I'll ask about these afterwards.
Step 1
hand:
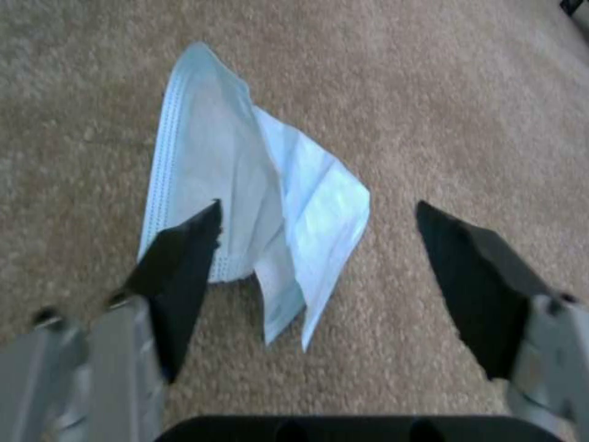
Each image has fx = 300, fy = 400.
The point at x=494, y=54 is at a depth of 16.6 inches.
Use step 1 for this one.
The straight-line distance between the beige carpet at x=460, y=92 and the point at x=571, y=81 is 16.3 inches.
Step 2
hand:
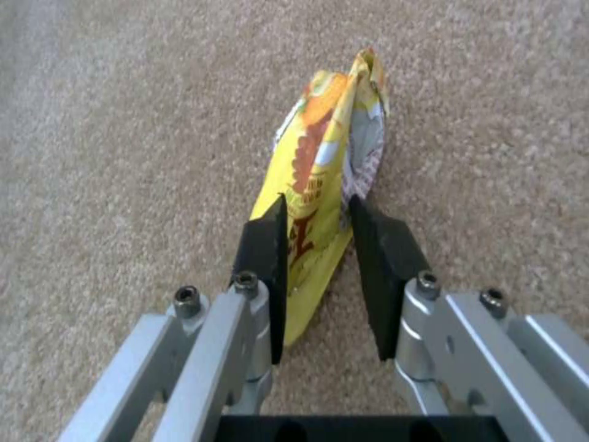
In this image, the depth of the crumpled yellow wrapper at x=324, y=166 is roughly 4.5 inches.
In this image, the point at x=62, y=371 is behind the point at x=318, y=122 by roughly 2.6 inches.
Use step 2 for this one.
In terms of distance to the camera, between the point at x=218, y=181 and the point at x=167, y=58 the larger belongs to the point at x=167, y=58.
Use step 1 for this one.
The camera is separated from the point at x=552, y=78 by 20.0 inches.
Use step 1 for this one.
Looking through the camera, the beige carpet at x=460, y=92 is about 12.9 inches away.
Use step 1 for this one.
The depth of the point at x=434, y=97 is 11.7 inches.
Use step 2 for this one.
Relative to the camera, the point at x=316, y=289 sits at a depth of 5.0 inches.
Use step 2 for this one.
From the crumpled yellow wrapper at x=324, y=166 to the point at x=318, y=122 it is 0.6 inches.
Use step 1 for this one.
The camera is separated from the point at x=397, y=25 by 12.7 inches.
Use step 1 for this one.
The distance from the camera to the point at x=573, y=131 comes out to 17.7 inches.
